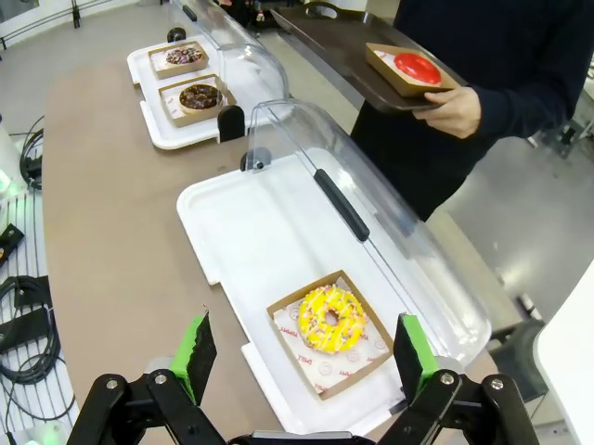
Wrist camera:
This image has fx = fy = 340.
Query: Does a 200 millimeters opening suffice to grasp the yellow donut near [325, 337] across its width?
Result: yes
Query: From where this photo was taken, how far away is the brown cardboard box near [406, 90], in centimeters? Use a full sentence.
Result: From the viewpoint of this photo, the brown cardboard box near [406, 90] is 42 centimeters away.
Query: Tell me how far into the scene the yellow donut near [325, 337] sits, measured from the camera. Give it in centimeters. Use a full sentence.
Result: The yellow donut near [325, 337] appears at a camera distance of 42 centimeters.
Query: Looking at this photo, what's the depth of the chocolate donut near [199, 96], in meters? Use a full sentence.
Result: The camera sees the chocolate donut near [199, 96] at a depth of 0.67 meters.
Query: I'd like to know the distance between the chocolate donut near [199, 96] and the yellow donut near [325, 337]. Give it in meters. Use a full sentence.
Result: The distance of the chocolate donut near [199, 96] from the yellow donut near [325, 337] is about 0.55 meters.
